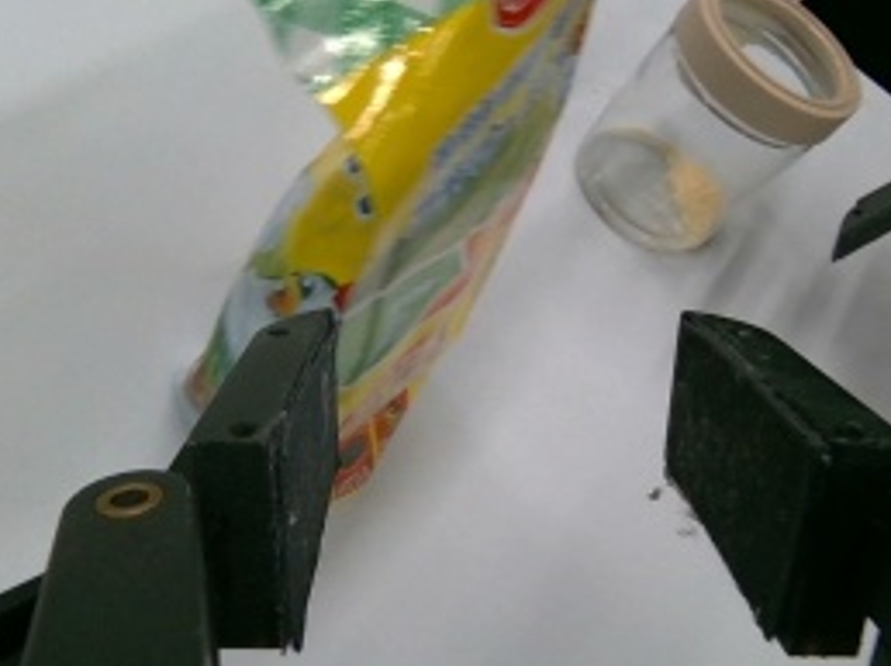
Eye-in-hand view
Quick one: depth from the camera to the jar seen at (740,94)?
28.1 cm
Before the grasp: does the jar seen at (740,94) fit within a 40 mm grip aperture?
nope
